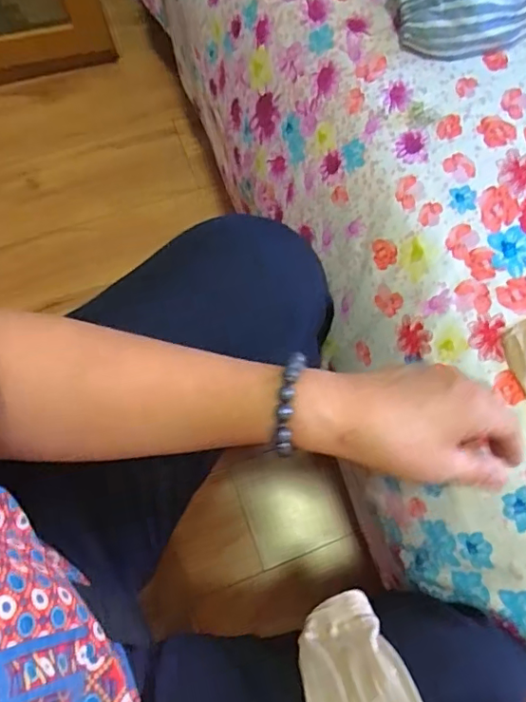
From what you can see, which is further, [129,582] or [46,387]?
[129,582]

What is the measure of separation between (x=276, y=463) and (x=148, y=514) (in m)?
0.423

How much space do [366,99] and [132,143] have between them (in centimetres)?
65.0

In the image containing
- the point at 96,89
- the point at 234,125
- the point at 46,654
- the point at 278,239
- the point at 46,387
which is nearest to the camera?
the point at 46,654

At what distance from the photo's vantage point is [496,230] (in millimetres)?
436

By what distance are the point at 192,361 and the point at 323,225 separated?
267mm

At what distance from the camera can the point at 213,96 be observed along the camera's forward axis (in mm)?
671

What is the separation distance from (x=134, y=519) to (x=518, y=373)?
33.2 centimetres

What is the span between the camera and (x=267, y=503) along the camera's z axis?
2.861 feet

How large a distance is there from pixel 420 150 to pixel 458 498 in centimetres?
30.2

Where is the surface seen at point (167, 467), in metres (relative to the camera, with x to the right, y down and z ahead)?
(-0.075, 0.097, 0.462)

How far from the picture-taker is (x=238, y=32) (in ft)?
1.904

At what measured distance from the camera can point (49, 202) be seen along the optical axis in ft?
3.313

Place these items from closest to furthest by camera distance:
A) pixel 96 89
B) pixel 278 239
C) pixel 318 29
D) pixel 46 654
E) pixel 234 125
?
pixel 46 654, pixel 278 239, pixel 318 29, pixel 234 125, pixel 96 89

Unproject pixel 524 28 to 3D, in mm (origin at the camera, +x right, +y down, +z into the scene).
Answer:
(243, -298, 462)

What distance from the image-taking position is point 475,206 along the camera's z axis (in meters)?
0.443

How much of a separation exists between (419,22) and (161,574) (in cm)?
77.6

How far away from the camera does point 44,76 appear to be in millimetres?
1030

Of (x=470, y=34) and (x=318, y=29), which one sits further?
(x=318, y=29)

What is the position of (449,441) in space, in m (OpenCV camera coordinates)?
(0.109, 0.051, 0.300)

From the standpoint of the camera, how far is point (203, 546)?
2.717 ft

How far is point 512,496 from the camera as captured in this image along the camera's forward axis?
1.317 ft

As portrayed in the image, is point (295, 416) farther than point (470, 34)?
No
